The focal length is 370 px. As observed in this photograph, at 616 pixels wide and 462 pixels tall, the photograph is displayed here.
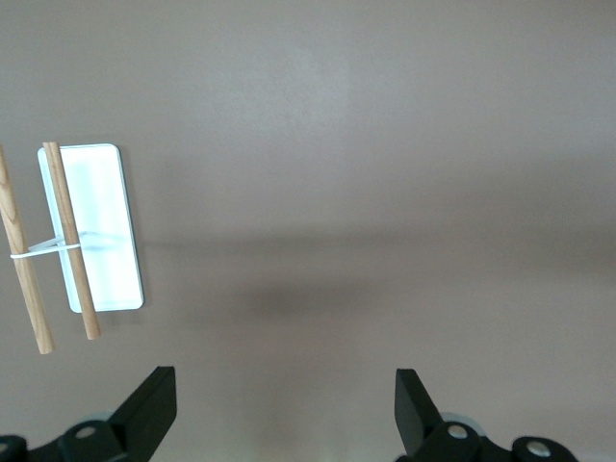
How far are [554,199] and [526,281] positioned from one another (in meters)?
0.129

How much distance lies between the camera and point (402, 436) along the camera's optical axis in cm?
13.4

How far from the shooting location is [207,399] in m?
0.598

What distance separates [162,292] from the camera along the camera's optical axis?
55.7 centimetres

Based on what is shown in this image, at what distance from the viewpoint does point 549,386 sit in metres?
0.608

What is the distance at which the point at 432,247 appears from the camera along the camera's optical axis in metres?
0.553

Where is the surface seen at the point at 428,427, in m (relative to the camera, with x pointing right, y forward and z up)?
(0.036, 0.112, -0.059)

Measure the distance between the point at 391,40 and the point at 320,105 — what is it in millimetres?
124

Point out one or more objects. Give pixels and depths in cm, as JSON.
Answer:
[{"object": "rack", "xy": [104, 231], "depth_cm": 53.2}]

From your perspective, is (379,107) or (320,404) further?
(320,404)

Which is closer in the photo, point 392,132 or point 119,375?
point 392,132

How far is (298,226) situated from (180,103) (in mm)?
232

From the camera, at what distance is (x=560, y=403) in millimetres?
616

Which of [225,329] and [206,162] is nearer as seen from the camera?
[206,162]

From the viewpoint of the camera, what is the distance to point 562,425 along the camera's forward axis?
2.053 ft

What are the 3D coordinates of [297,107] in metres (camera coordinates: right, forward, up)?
(-0.018, 0.505, 0.173)

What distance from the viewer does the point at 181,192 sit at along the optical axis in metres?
0.526

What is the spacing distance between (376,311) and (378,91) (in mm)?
319
